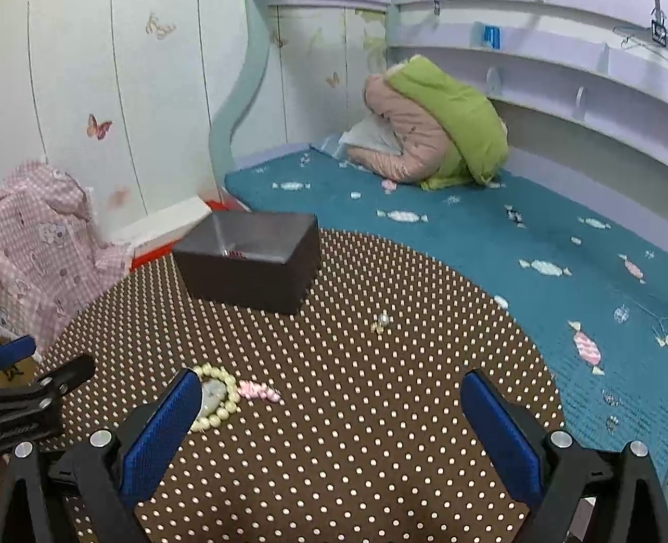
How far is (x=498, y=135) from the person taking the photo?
3.722ft

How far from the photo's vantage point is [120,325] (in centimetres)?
32.2

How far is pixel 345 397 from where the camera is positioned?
248 millimetres

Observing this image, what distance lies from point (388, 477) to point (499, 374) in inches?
5.28

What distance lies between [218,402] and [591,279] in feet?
3.324

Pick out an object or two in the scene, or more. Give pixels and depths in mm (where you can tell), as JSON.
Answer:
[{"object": "teal cover", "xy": [513, 234], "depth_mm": 955}, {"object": "bracelet", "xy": [222, 403]}]

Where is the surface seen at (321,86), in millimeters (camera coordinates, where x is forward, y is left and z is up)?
(1545, 64, 1010)

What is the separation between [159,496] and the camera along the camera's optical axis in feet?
0.557

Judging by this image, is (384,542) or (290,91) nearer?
(384,542)

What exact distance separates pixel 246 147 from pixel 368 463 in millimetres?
1573

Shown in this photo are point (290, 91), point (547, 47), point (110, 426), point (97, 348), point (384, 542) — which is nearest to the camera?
point (384, 542)

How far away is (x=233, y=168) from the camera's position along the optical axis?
149.3cm

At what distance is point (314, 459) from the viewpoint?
0.205m

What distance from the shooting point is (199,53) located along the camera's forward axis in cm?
111.0

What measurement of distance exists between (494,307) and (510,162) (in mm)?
1445

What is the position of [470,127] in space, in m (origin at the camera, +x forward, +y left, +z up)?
(1.105, -0.543, 0.578)

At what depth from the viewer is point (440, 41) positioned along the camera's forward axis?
53.62 inches

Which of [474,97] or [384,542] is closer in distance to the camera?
[384,542]
